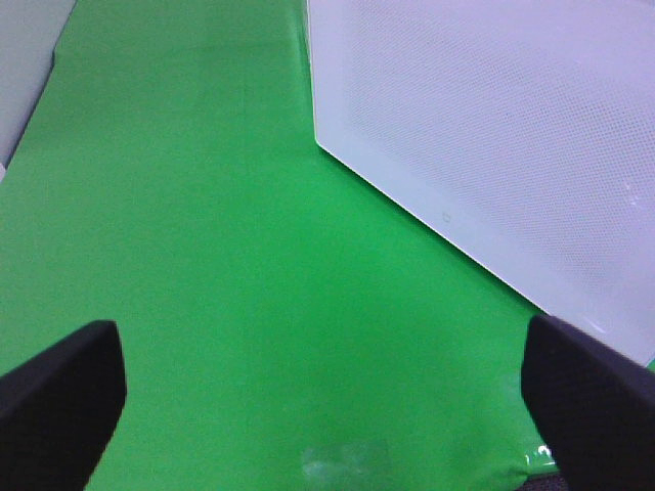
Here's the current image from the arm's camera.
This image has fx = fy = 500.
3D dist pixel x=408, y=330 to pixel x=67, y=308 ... 0.291 m
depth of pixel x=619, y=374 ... 0.090 m
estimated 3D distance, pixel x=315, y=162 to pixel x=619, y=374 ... 0.465 m
